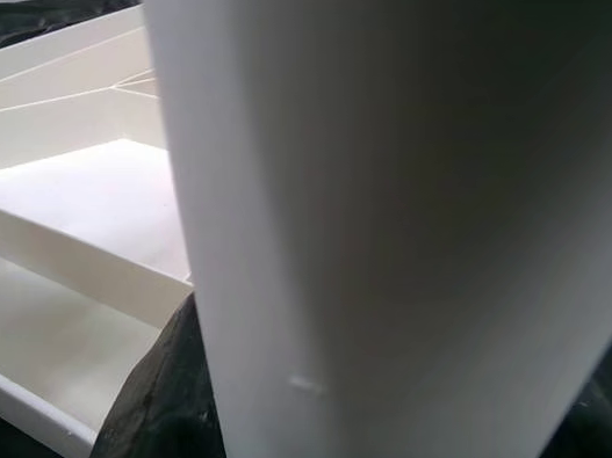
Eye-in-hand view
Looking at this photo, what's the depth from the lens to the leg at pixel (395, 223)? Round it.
0.06 m

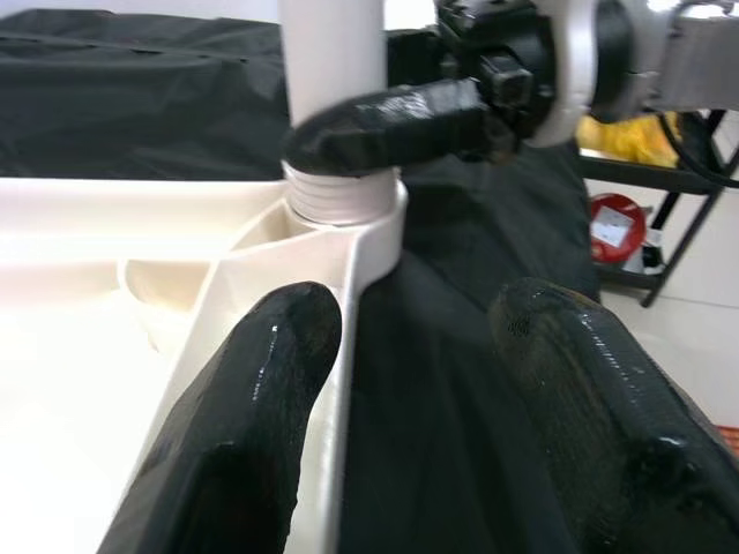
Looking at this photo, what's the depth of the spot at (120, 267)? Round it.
0.20 m

